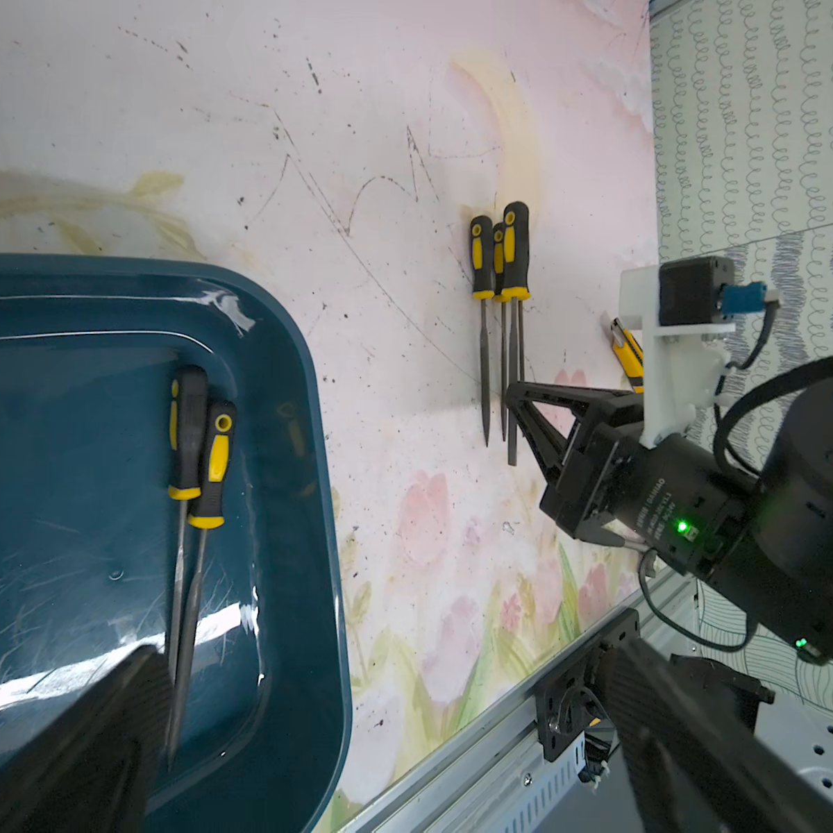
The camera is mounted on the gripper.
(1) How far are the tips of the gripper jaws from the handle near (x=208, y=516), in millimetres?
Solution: 170
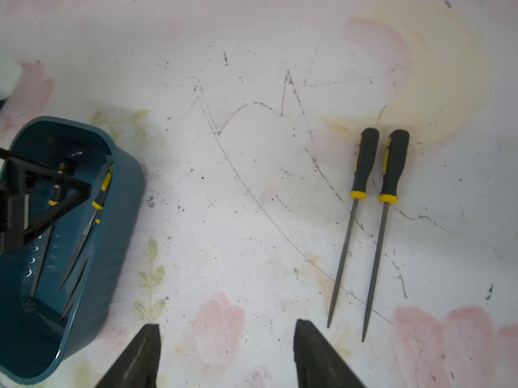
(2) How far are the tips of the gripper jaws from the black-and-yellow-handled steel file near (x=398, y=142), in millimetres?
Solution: 217
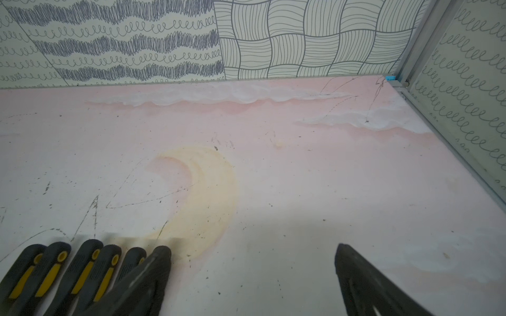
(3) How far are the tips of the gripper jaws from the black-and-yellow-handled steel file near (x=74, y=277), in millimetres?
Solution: 170
